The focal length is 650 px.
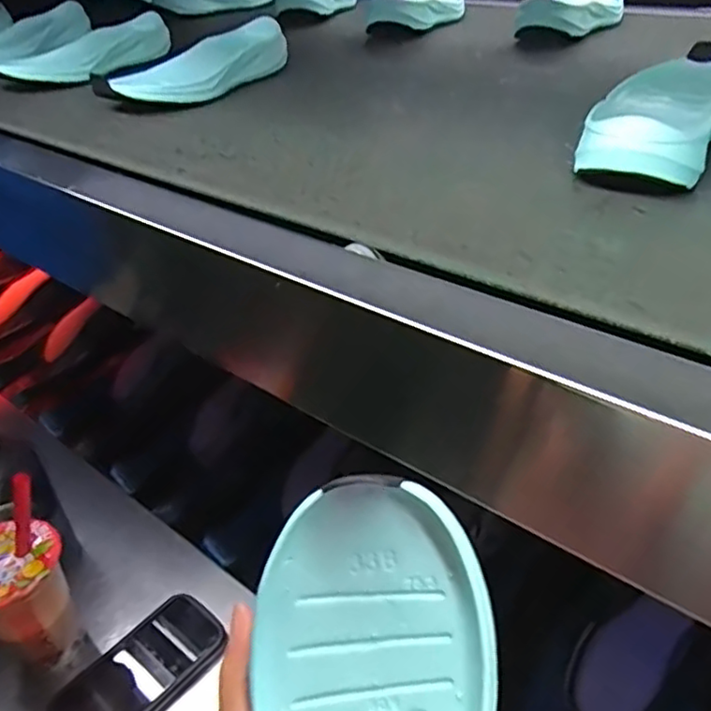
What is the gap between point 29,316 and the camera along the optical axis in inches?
47.89

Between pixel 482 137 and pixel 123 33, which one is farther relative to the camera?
pixel 123 33

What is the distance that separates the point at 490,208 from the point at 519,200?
0.92 inches

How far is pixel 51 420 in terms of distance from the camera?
39.55 inches

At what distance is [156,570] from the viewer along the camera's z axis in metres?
0.70

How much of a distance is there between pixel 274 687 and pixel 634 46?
74.5cm

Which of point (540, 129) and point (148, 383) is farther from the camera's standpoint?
point (148, 383)

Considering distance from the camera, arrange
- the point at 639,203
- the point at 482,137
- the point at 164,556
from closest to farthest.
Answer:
the point at 639,203
the point at 482,137
the point at 164,556

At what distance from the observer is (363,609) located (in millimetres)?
246

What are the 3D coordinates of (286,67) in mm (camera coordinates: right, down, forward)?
(-78, -323, 738)

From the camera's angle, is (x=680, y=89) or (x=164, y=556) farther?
(x=164, y=556)

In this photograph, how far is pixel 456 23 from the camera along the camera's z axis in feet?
2.93

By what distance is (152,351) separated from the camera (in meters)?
1.04

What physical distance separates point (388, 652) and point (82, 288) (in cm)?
109.1

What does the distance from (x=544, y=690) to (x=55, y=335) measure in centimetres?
93.8

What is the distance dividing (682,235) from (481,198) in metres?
0.12

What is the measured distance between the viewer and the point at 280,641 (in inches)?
9.77

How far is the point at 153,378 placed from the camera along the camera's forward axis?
100.8 centimetres

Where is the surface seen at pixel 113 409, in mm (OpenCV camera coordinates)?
(-375, 84, 1009)

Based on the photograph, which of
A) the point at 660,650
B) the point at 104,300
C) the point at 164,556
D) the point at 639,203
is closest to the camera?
the point at 639,203

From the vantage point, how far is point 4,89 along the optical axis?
73.1cm

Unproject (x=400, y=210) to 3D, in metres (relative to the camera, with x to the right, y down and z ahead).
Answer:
(0.028, -0.089, 0.403)

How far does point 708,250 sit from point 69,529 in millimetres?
707
